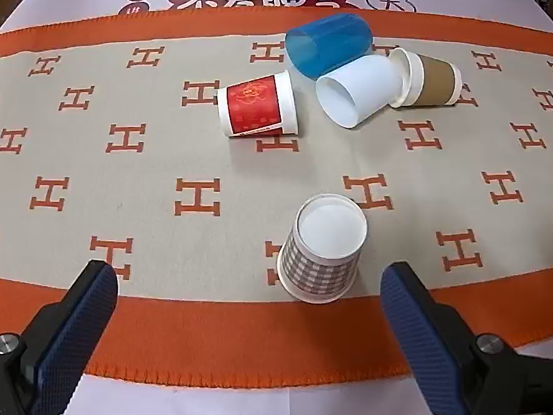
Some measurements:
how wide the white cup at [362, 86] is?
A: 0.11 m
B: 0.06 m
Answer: B
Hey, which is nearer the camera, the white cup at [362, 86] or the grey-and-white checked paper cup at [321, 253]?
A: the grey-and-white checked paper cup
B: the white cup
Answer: A
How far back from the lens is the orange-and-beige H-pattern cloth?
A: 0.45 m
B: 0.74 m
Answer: A
